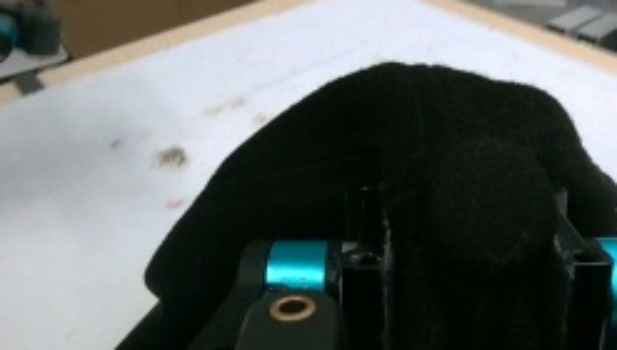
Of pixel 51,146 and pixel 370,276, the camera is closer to pixel 370,276.
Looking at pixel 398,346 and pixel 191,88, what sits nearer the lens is pixel 398,346.
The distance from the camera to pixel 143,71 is 53 cm.
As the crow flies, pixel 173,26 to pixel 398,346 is 195 cm.
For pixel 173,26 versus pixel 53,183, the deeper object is pixel 173,26.
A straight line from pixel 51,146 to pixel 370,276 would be 43 cm long.
